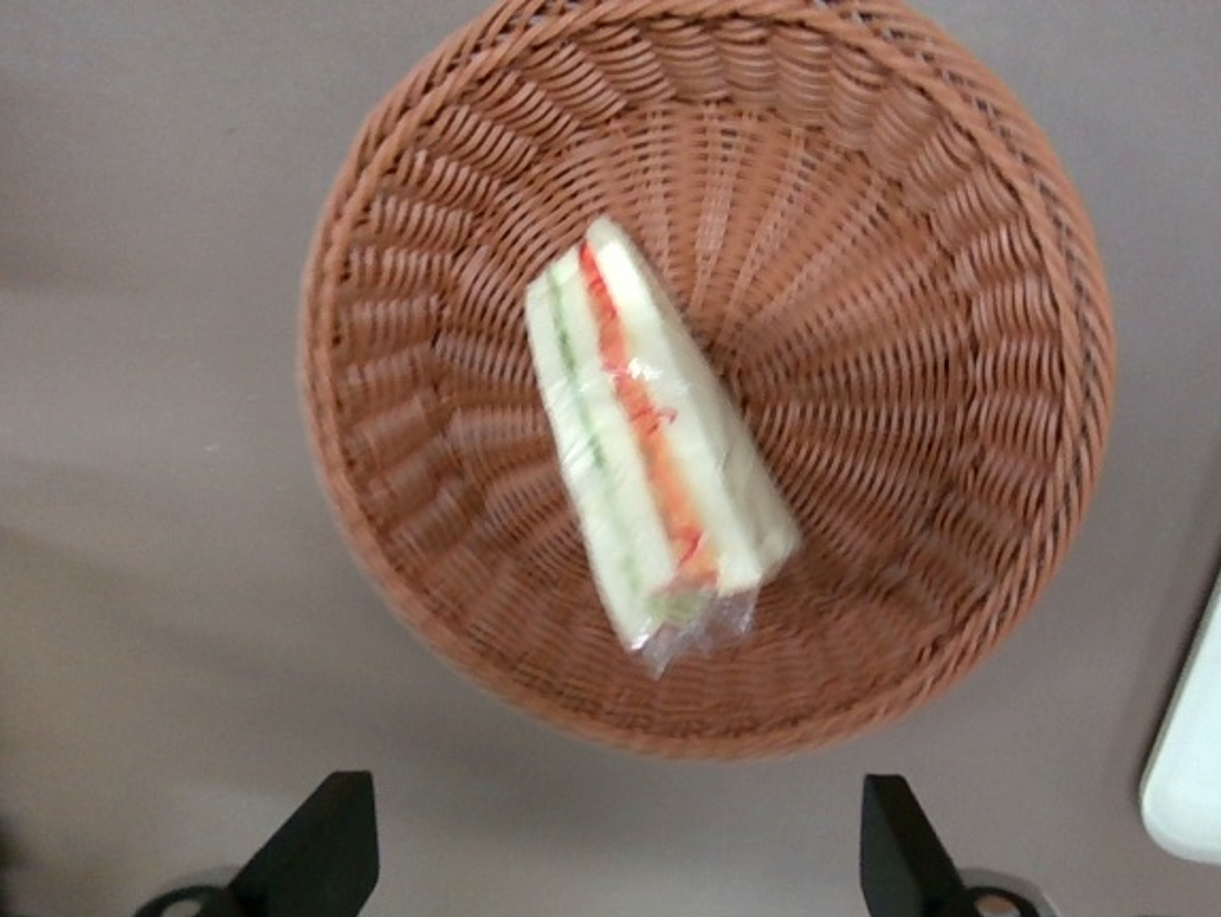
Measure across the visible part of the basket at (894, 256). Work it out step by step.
Actual size ≈ 28.6 cm
Opposite edges: (307, 378), (1111, 378)
Size in the image = 1111 − 307 = 804 px
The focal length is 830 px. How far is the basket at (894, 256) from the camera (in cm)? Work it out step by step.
Depth = focal length × actual size / size in the image = 830 × 28.6 / 804 = 29.5 cm
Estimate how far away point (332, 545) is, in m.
0.398
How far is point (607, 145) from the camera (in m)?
0.307
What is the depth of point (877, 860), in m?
0.134
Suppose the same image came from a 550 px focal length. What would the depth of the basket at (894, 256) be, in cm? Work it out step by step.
Depth = focal length × actual size / size in the image = 550 × 28.6 / 804 = 19.6 cm
